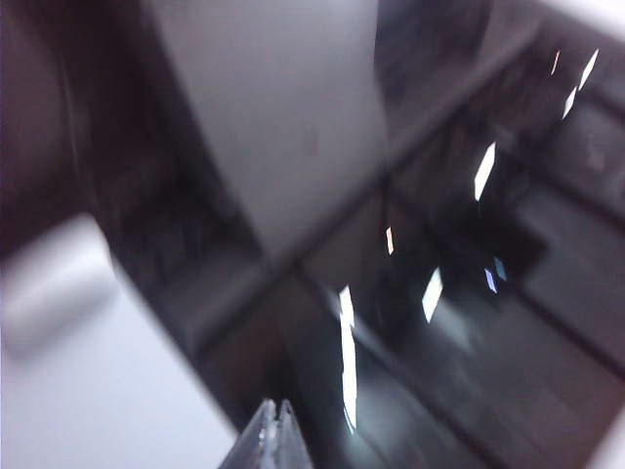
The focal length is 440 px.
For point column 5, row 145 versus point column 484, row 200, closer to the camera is point column 5, row 145.
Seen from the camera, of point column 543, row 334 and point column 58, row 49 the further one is point column 543, row 334.
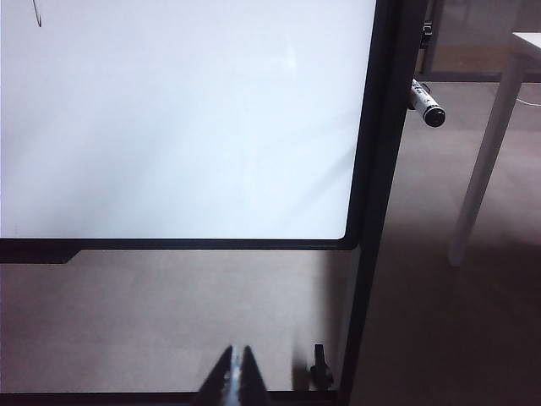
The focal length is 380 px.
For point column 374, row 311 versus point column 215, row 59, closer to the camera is point column 215, row 59.
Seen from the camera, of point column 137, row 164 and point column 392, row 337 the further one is point column 392, row 337.
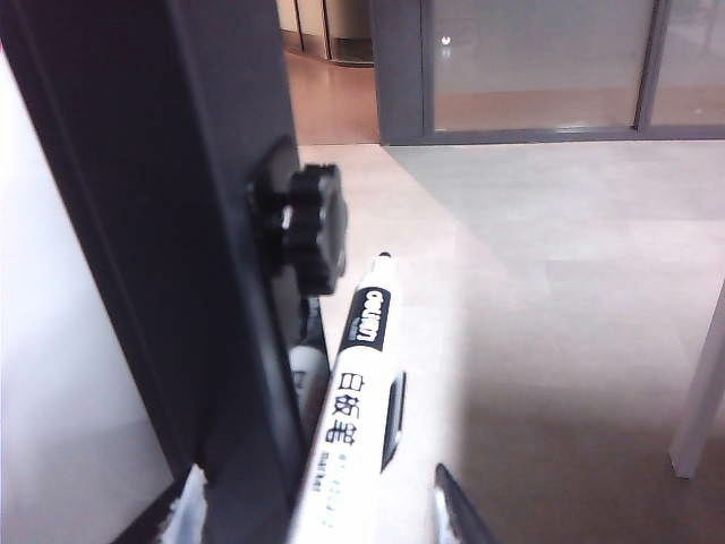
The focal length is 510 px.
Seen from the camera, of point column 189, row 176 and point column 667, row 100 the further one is point column 667, row 100.
